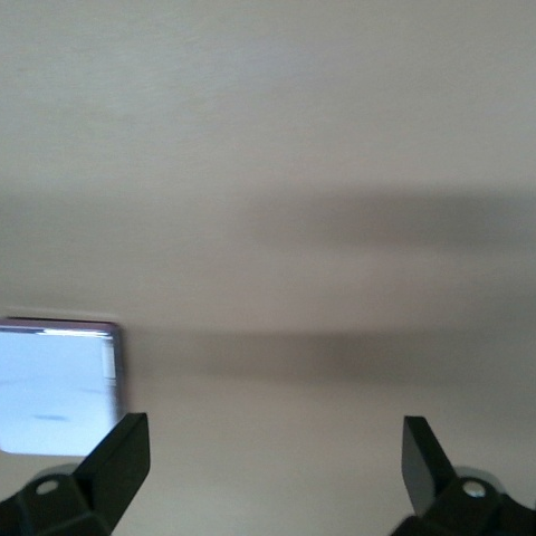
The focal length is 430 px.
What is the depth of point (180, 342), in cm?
25.9
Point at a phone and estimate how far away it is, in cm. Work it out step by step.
Pixel: (49, 385)
Edge pixels: (50, 318), (50, 456)
Apparent size = 456 - 318 = 138 px
True size: about 8.5 cm
Distance = focal length * true size / apparent size = 430 * 8.5 / 138 = 26.5 cm
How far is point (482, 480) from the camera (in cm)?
10.6
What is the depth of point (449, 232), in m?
0.236
